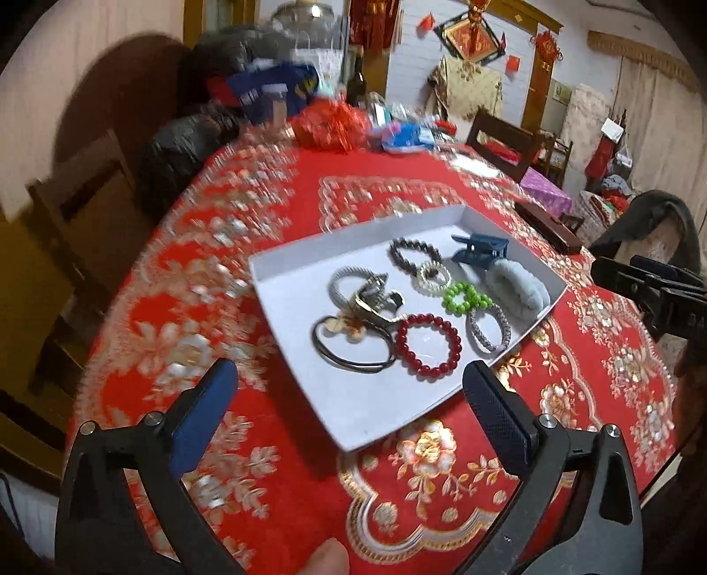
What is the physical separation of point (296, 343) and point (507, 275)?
0.776 feet

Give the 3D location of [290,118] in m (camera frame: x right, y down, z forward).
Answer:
(-0.182, -0.521, 0.702)

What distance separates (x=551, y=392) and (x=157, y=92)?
4.836ft

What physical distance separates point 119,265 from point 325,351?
0.72 metres

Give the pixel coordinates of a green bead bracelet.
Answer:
[465,298]

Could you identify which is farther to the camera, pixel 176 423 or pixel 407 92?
pixel 407 92

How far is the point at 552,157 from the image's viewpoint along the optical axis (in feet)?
7.63

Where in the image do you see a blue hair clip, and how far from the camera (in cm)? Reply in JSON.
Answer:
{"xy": [479, 249], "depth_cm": 30.3}

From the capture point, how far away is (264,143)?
0.70 meters

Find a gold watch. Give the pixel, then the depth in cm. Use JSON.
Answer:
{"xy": [376, 301], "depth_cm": 26.7}

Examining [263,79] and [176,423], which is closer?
[176,423]

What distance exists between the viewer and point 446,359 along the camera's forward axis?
23.2 centimetres

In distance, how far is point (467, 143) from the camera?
0.95 metres

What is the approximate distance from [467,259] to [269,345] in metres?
0.25

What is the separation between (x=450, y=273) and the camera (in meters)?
0.32

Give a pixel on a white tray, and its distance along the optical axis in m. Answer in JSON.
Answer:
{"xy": [305, 259], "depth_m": 0.306}

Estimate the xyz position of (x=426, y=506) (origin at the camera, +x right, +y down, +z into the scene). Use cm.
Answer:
(5.5, 15.5, 14.4)

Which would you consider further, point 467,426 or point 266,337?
point 266,337

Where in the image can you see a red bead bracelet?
(427, 345)

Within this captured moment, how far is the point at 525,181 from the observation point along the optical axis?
69.34 inches

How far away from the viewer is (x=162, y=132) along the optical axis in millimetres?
580

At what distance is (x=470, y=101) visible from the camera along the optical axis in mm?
2210
